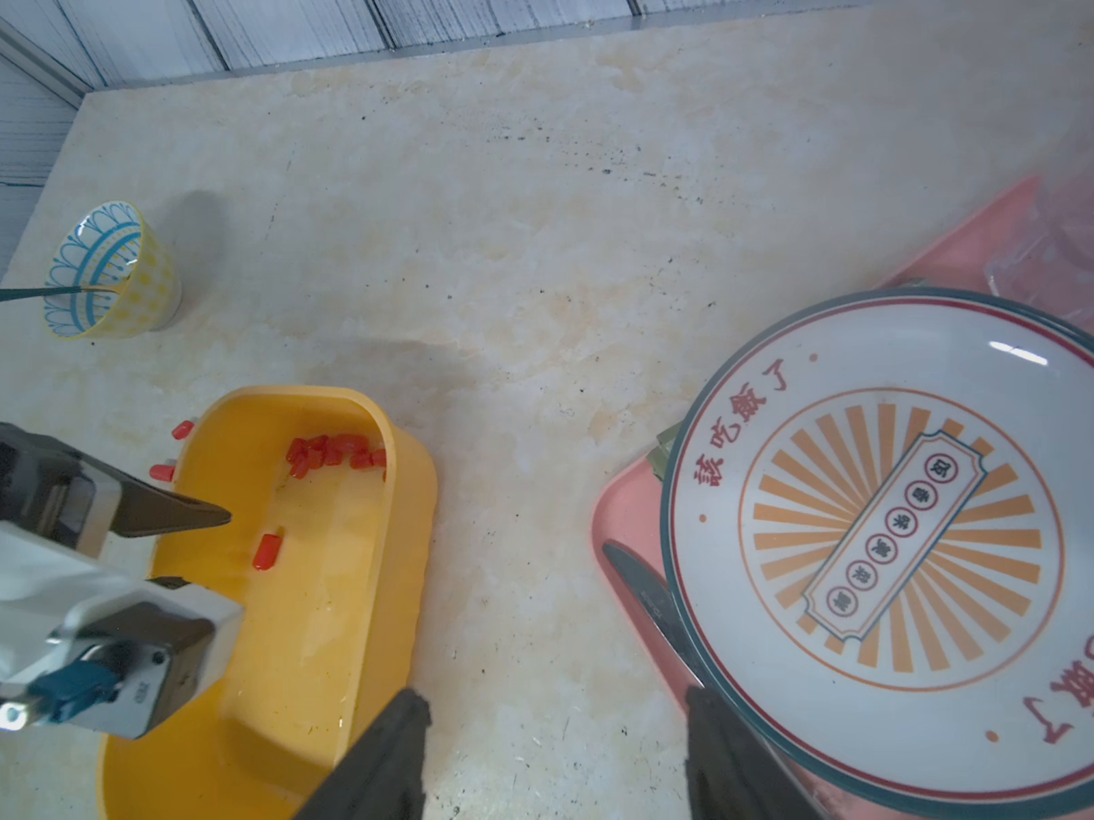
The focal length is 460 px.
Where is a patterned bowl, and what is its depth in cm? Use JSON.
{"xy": [109, 251], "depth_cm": 41.5}
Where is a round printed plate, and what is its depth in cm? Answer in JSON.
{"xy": [943, 499], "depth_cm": 20.6}
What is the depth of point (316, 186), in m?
0.412
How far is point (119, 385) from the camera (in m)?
0.434
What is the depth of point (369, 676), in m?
0.239
